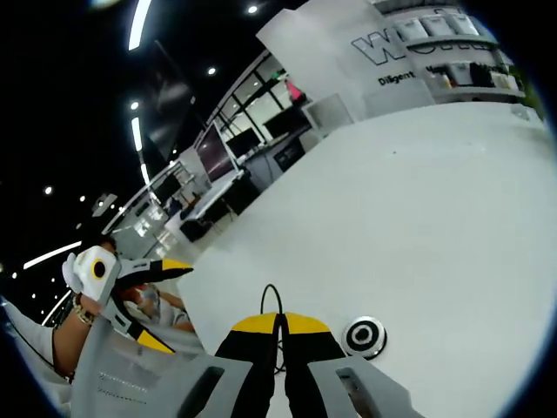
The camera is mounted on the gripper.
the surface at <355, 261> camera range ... 22.9 cm.
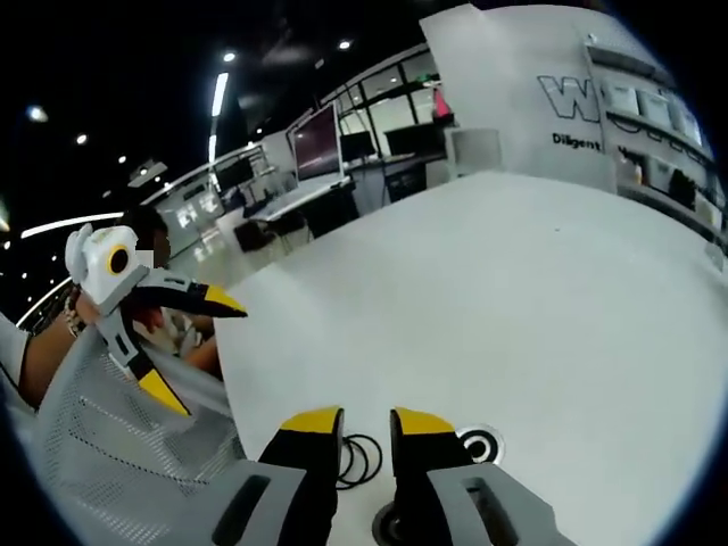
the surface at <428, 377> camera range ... 20.3 cm.
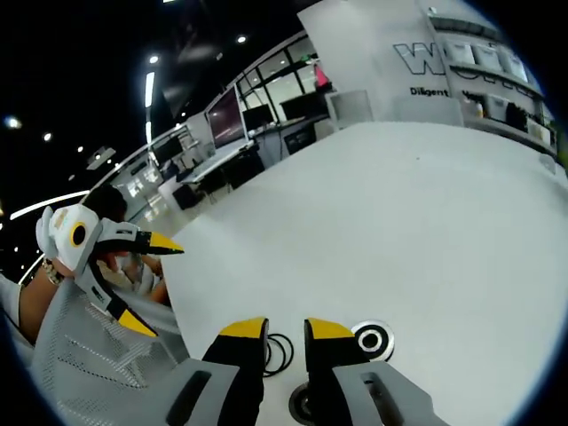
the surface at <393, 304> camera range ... 15.1 cm.
